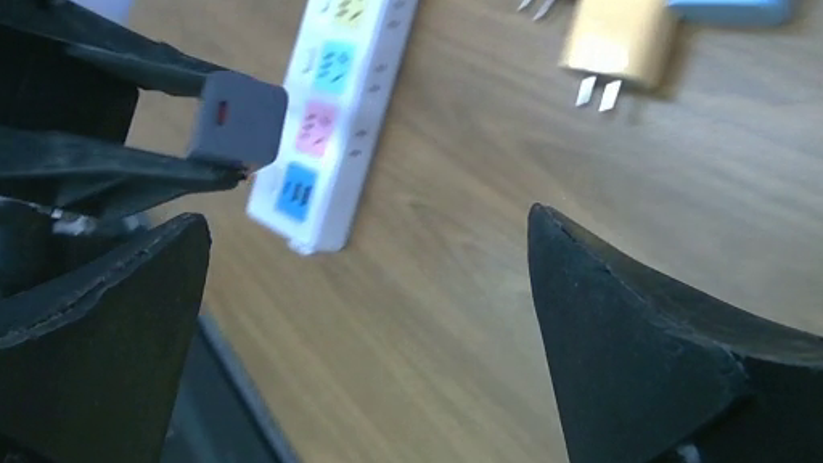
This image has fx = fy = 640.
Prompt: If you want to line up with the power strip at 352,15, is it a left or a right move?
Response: I'd say left.

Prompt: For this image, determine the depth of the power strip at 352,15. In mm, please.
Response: Looks like 407 millimetres.

